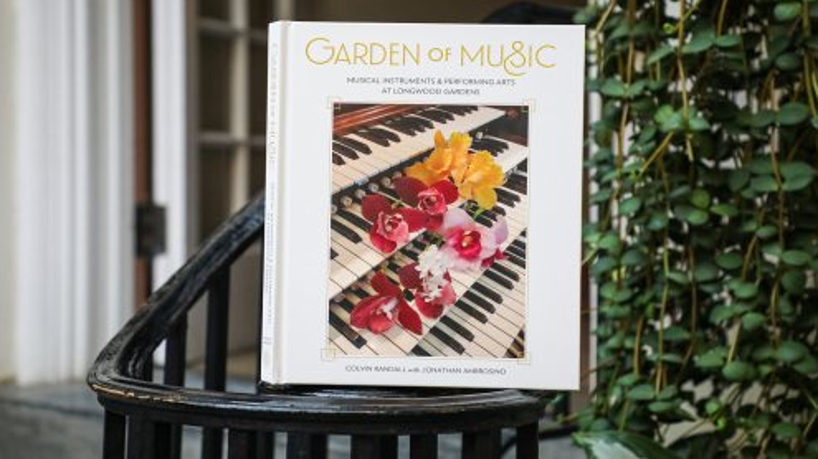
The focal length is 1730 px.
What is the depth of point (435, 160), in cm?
135.5
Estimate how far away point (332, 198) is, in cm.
135.4
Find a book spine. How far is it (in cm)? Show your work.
Location: (271, 203)
Opposite edges: (268, 382), (278, 22)
Apparent size = √((278 - 268)² + (382 - 22)²) = 360 px
Physical size ≈ 28.2 cm
Distance from the camera = focal length × physical size / apparent size = 1730 × 28.2 / 360 = 135.5 cm
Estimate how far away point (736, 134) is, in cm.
179.2
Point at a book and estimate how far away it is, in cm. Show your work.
Location: (423, 203)
Opposite edges: (417, 385), (430, 25)
Apparent size = √((430 - 417)² + (385 - 25)²) = 360 px
Physical size ≈ 28.1 cm
Distance from the camera = focal length × physical size / apparent size = 1730 × 28.1 / 360 = 135.0 cm
